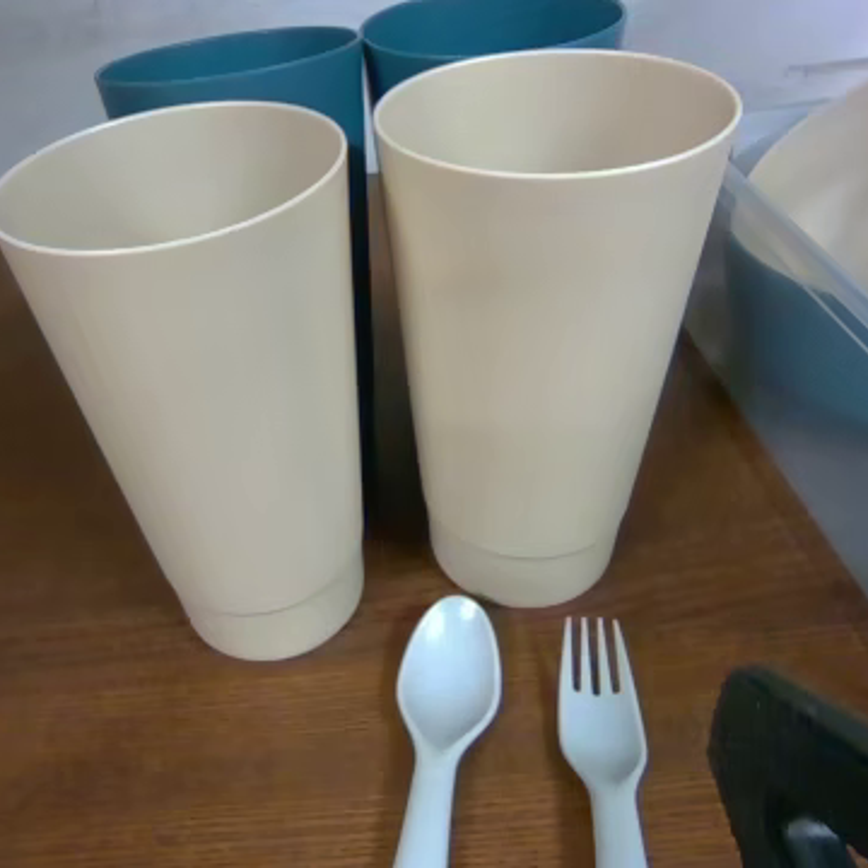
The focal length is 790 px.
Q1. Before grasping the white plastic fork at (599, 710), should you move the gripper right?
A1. yes

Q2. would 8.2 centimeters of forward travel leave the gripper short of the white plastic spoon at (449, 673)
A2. yes

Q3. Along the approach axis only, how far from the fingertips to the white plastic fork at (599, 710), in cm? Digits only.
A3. 11.2

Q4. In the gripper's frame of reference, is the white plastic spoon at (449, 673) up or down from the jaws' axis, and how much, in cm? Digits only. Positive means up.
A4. -11.1

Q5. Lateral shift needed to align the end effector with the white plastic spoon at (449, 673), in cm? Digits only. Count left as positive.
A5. -3.4

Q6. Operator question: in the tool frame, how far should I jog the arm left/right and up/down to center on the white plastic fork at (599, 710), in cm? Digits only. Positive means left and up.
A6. -7.9, -11.3

